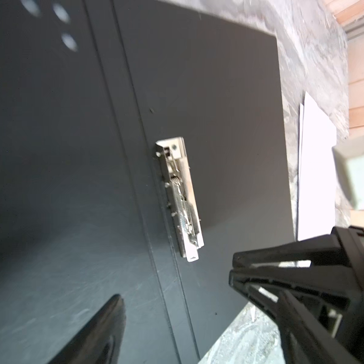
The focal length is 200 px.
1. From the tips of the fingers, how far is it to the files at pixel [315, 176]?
About 411 millimeters.
